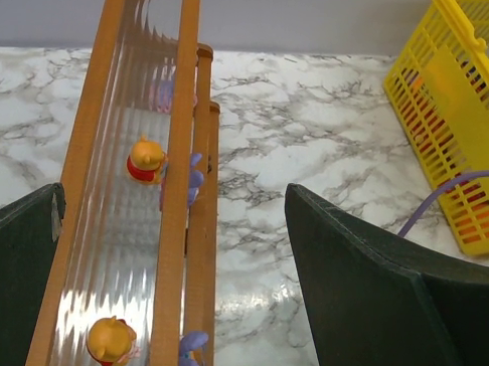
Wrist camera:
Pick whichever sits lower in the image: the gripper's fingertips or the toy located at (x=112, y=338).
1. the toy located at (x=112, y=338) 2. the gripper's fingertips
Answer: 1
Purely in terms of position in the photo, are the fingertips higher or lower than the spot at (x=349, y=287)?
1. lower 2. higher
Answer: 2
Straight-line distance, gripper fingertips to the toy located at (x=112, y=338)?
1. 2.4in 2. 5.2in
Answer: 2
